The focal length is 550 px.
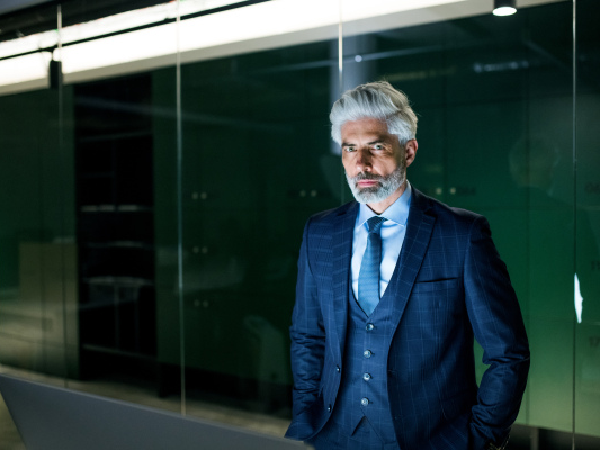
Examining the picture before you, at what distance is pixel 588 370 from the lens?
7.97 feet

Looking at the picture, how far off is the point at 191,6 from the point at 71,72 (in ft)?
3.53

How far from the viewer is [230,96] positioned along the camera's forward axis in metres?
3.42

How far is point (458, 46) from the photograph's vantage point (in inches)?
103

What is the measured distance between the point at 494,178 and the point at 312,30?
1283mm

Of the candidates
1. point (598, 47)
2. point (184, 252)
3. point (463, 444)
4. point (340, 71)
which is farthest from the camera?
point (184, 252)

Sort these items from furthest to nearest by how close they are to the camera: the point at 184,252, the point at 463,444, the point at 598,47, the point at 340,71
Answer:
the point at 184,252 → the point at 340,71 → the point at 598,47 → the point at 463,444

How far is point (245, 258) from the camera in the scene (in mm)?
3427

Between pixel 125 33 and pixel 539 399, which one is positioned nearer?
pixel 539 399

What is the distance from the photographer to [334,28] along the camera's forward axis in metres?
2.95

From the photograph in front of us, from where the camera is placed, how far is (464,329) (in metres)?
1.54

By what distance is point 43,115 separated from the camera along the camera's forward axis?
3.94 metres

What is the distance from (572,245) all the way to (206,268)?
2129 mm

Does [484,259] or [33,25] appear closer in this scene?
[484,259]

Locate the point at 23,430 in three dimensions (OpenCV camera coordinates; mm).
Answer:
(-513, 380, 1024)

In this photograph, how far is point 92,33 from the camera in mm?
3728

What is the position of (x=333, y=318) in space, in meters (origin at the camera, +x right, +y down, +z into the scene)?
(0.10, 0.27, 1.57)

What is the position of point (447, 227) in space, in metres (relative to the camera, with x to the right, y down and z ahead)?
(0.41, 0.01, 1.54)

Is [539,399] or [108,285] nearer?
[539,399]

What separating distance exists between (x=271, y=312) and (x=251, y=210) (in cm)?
63

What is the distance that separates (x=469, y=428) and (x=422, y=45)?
1875mm

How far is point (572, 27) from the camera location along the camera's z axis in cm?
238

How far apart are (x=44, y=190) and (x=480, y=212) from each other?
2989 millimetres
